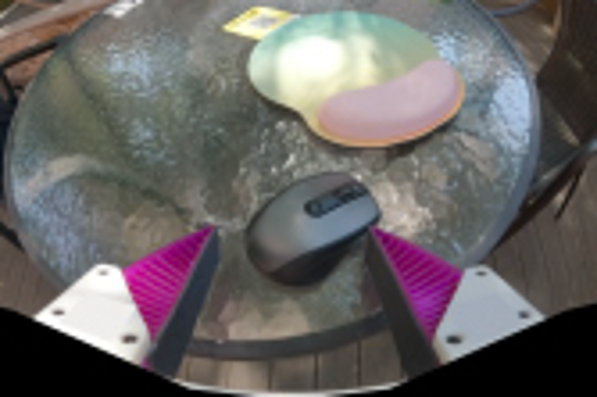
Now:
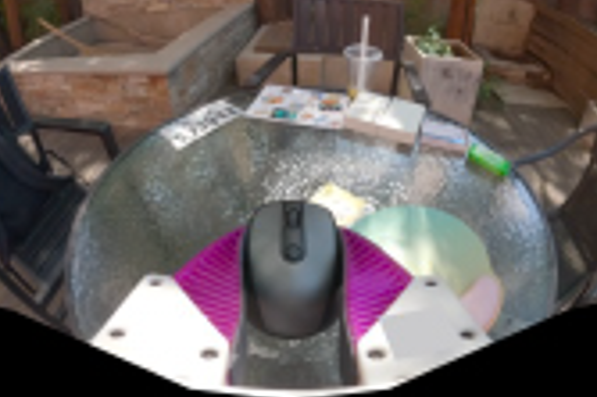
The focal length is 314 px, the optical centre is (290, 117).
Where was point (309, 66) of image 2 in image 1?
out of view
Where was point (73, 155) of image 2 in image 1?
hidden
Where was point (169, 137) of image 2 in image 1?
[109, 12]
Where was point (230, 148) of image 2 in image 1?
[165, 4]
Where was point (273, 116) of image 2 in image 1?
out of view
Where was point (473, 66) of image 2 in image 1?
out of view
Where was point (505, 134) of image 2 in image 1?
hidden
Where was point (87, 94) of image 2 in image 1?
hidden
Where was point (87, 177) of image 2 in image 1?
hidden
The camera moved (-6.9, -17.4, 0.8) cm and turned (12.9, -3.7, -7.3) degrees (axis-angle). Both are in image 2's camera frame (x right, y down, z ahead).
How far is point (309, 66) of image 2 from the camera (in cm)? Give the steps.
In image 1: out of view, so can't triangulate
Estimated depth ≈ 231.3 cm
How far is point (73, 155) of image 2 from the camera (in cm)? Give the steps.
In image 1: hidden, so can't triangulate
Estimated depth ≈ 179.0 cm
